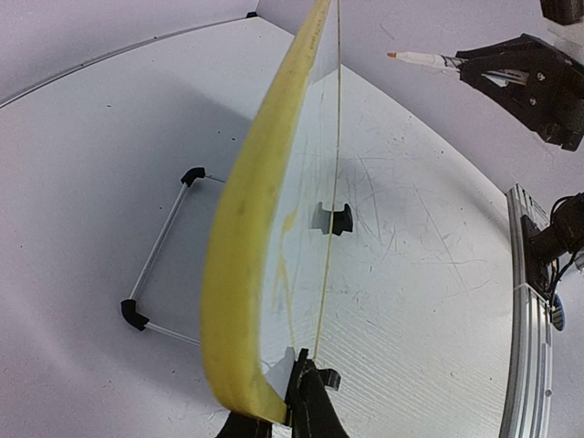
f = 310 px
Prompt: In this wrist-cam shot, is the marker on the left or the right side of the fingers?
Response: right

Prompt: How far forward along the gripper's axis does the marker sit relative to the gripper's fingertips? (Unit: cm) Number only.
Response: 15.4

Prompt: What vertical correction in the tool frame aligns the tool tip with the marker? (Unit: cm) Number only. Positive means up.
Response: 10.6

